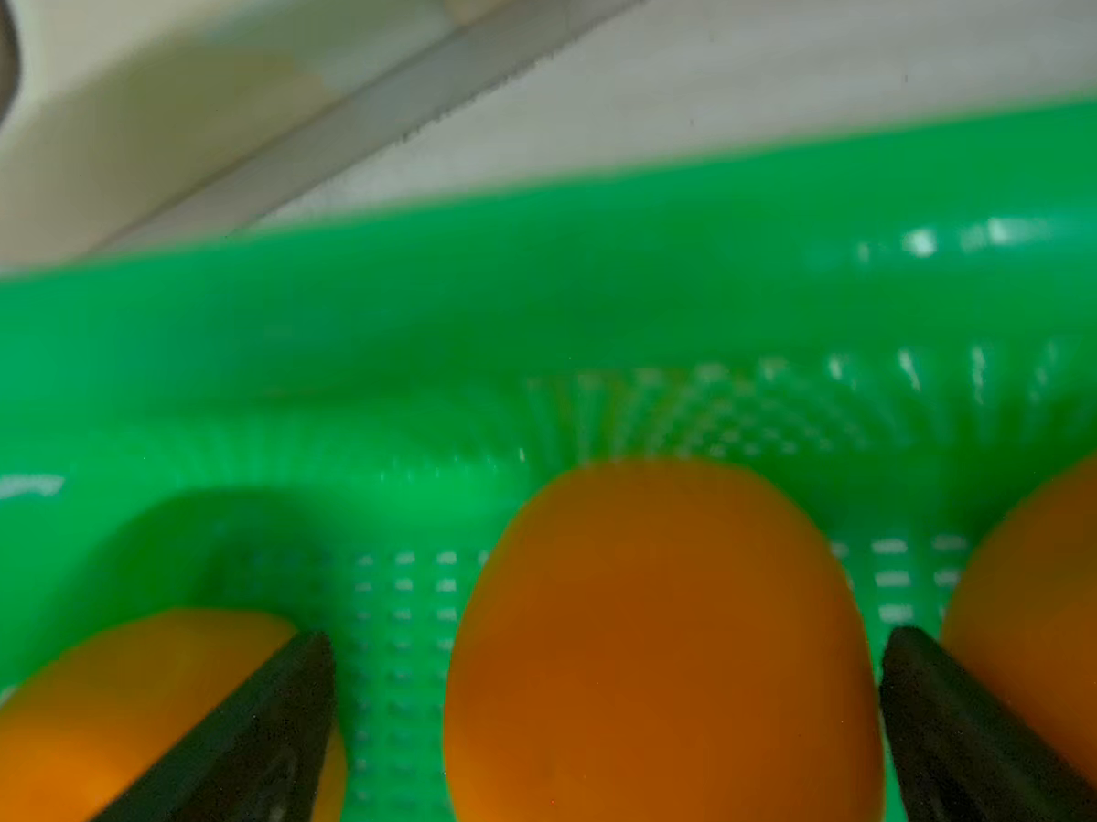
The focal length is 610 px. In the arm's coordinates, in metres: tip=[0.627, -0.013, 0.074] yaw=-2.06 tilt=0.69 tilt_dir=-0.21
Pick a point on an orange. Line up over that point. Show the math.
Orange: at (658, 695)
Going straight down, the gripper lands at: (603, 670)
Error right in the image ~ 0.009 m
Error up in the image ~ -0.001 m
Image right, in the arm's axes = (cos(yaw), sin(yaw)) = (cos(-2.06), sin(-2.06)) = (-0.470, -0.883)
Image up, in the arm's axes = (-sin(yaw), cos(yaw)) = (0.883, -0.470)
Move = error right * image right + error up * image up = 0.009 * (-0.470, -0.883) + (-0.001) * (0.883, -0.470) = (-0.005, -0.007) m
Goal = tip + move = (0.627, -0.013) + (-0.005, -0.007) = (0.622, -0.020) m
Length of the move = sqrt((-0.005)**2 + (-0.007)**2) = 0.009 m
Lined up before moving (within 0.02 m)? 0.009 < 0.02, so yes
